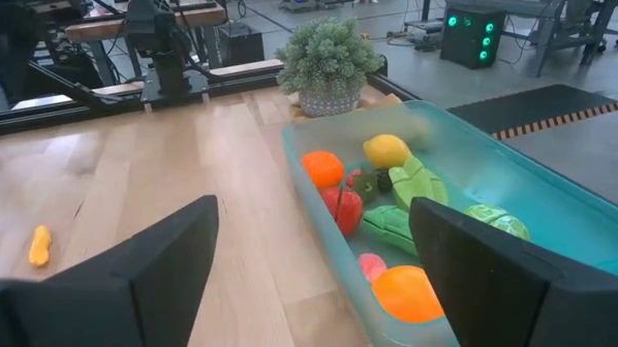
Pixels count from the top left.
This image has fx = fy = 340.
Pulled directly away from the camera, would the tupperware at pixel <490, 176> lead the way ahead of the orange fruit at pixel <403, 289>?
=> yes
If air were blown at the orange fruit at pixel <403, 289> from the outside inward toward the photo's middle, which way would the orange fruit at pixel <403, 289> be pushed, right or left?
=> left
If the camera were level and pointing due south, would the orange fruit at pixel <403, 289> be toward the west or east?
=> west
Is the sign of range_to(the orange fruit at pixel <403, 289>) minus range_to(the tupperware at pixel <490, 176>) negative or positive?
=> negative
